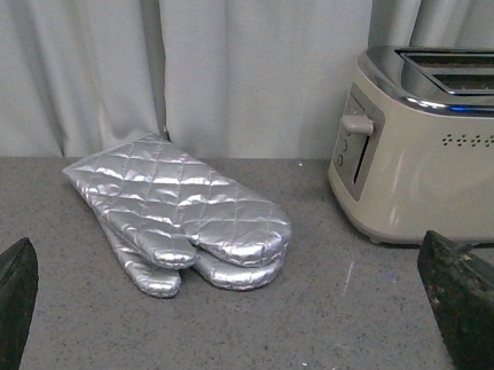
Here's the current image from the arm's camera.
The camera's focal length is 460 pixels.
Am I, at my fingertips, closer than 200 mm to the toaster? No
